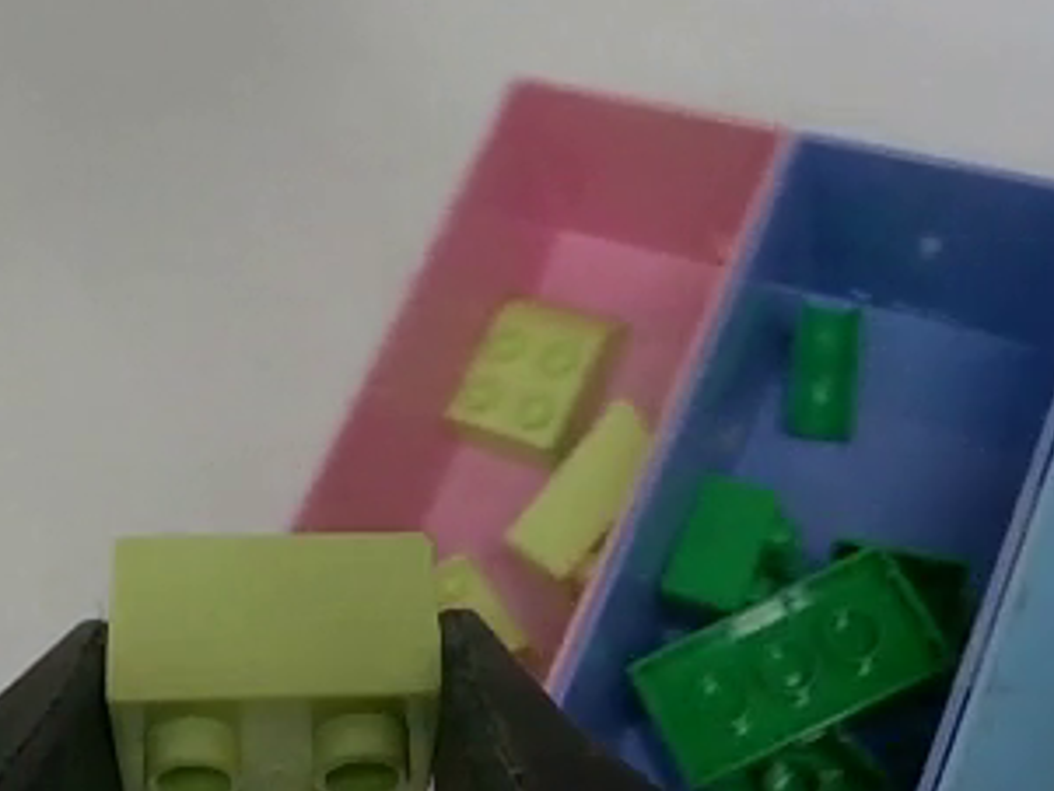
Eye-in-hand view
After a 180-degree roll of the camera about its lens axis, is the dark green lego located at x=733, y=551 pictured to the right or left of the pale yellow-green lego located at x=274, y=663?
Left.

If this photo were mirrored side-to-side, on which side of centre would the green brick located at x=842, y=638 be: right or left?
Left.

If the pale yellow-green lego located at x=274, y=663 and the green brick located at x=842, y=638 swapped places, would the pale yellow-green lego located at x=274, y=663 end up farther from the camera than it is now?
Yes.

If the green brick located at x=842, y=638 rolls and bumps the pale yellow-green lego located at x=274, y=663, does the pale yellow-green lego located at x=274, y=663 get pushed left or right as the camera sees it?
Left.

